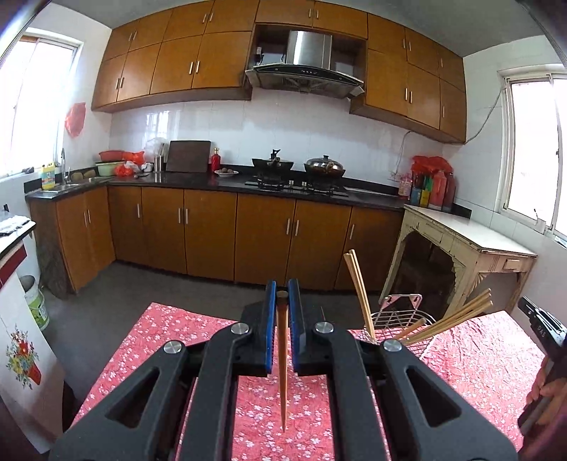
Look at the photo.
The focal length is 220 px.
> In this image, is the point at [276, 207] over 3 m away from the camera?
no
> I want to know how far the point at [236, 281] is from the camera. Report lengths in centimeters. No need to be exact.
158 cm
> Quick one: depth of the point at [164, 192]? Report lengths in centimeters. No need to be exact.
134 cm
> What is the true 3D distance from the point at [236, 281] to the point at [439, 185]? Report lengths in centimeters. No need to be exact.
186 cm
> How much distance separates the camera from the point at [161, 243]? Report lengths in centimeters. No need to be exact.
147 cm
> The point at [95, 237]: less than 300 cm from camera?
yes
